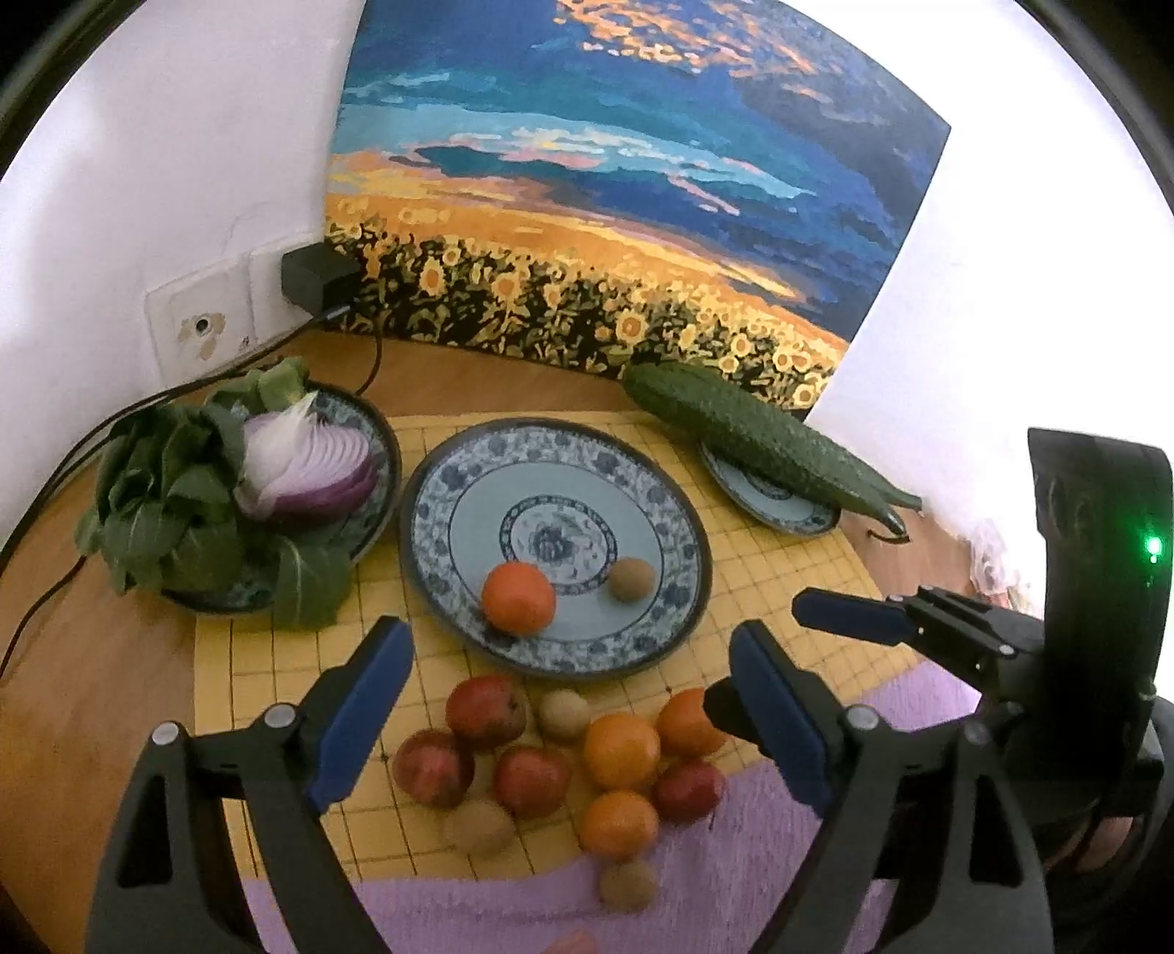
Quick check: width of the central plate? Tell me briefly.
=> Around 17.4 cm across.
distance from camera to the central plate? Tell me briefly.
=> Approximately 28.3 cm.
